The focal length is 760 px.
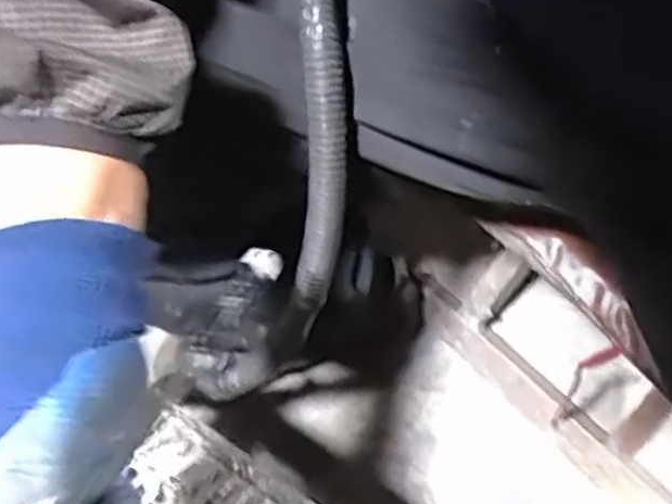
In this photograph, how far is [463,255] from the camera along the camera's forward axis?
0.77 metres

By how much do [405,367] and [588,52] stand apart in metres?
0.38

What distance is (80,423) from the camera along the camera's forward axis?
0.26 metres

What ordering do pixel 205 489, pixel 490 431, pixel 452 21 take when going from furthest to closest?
pixel 490 431 > pixel 205 489 > pixel 452 21

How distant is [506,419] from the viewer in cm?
66.4

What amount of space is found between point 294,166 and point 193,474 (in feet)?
0.61

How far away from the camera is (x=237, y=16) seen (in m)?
0.37

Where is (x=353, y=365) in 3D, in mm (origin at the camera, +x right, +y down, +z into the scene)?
(17, 104, 702)

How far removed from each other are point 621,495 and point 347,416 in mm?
239

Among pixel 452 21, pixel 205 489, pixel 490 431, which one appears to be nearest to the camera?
pixel 452 21

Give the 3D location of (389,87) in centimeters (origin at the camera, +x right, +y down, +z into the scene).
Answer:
(2.7, -8.2, 37.5)

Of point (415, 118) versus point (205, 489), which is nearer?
point (415, 118)

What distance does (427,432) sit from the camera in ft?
2.19

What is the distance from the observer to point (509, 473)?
64.4 cm

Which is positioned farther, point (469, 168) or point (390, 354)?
point (390, 354)

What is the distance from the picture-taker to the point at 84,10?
0.29m

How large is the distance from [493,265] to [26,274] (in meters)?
0.47

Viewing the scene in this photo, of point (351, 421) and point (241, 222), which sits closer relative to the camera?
point (241, 222)

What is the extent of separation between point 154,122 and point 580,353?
0.53 meters

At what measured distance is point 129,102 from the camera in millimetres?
287

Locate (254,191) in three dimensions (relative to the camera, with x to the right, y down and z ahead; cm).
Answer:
(-4.2, -3.2, 40.4)

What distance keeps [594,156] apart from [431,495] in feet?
1.19

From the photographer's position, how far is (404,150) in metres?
0.39
